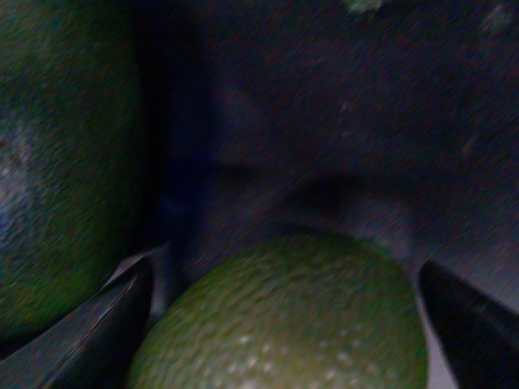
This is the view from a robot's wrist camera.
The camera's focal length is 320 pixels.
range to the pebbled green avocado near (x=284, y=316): 2 inches
